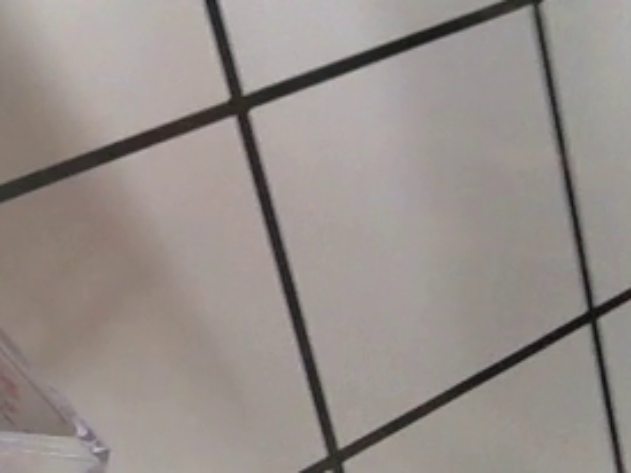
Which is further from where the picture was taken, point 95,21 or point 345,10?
point 345,10

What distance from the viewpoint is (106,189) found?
0.204 metres

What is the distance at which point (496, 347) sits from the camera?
0.280m

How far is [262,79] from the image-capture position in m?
0.224

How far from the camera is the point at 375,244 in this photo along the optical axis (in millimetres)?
250

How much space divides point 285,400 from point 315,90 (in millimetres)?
80

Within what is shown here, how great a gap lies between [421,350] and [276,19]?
0.101 metres

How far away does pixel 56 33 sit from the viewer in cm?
19.3

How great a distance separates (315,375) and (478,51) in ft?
0.328

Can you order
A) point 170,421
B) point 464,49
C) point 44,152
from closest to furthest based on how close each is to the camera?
1. point 44,152
2. point 170,421
3. point 464,49

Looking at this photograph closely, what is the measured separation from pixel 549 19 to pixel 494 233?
2.49 inches

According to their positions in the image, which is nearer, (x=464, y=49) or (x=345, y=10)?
(x=345, y=10)

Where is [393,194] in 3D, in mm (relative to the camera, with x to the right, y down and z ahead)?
(20, -11, 251)

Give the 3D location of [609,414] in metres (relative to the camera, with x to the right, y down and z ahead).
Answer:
(0.092, 0.057, 0.310)

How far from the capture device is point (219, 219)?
222 millimetres

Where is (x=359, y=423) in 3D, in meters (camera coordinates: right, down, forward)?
(0.011, 0.051, 0.254)

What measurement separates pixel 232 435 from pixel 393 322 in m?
0.055

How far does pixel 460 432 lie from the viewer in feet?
0.905

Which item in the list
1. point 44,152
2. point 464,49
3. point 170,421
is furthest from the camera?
point 464,49

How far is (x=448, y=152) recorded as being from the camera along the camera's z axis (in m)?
0.260

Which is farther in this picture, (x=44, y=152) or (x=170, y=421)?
(x=170, y=421)

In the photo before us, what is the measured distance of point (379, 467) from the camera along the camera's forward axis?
26.0 cm

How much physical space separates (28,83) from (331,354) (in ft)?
0.354
